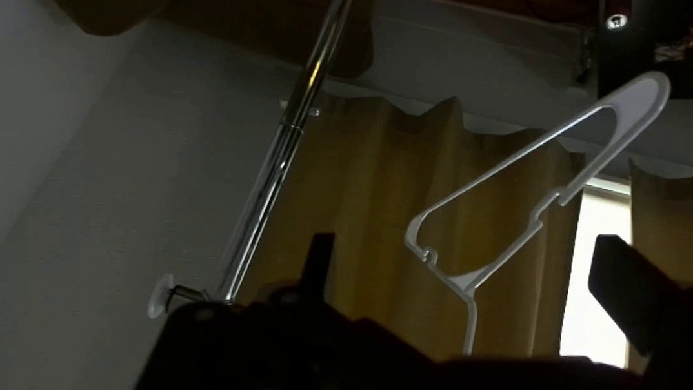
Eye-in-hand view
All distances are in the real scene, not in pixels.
Distance (the point at x=597, y=150, the point at x=423, y=104)	0.63 m
the point at x=423, y=104 camera distance	1.74 m
the point at x=213, y=121 z-depth	1.70 m
the point at x=322, y=174 vs the point at x=540, y=102 nearer camera	the point at x=322, y=174
depth to the point at x=16, y=71	1.40 m
viewer distance to the point at x=170, y=228	1.55 m
lens-to-point at x=597, y=150 distance	1.61 m
